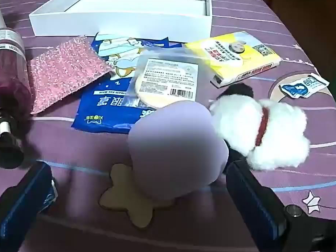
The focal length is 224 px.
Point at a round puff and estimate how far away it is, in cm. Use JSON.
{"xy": [163, 83], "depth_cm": 19.4}
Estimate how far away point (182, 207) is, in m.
0.130
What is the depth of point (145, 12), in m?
0.252
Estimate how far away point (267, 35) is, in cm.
29.4
